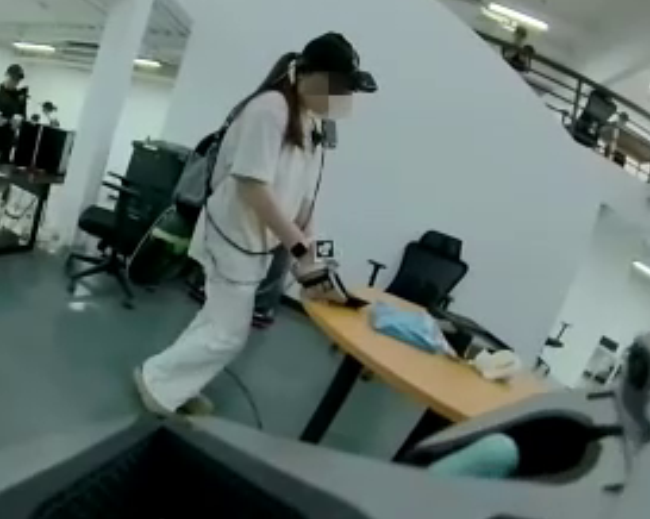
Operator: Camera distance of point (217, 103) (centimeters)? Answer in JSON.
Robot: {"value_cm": 296.9}
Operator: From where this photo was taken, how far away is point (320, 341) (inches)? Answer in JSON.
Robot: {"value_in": 109.1}
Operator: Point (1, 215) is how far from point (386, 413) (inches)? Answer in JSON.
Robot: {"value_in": 114.8}
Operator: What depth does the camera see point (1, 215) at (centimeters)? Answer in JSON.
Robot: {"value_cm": 180.3}
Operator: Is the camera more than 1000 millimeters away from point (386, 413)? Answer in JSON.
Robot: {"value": true}
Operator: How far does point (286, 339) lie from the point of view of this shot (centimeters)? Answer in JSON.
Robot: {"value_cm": 256.4}
